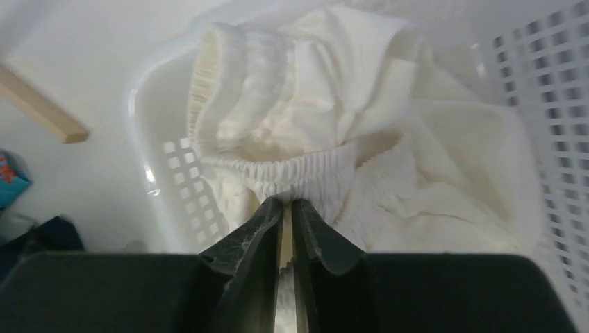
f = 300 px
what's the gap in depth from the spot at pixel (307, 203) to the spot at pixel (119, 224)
Looks like 19.4 centimetres.
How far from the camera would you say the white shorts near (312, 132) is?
The depth is 14.0 centimetres.
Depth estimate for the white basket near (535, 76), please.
That's 20.4 centimetres.
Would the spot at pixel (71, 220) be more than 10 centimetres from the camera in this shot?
Yes
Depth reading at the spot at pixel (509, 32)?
20.8 centimetres, roughly.
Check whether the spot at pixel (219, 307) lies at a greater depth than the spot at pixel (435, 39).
No
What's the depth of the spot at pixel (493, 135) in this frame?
It's roughly 21.6 centimetres from the lens.
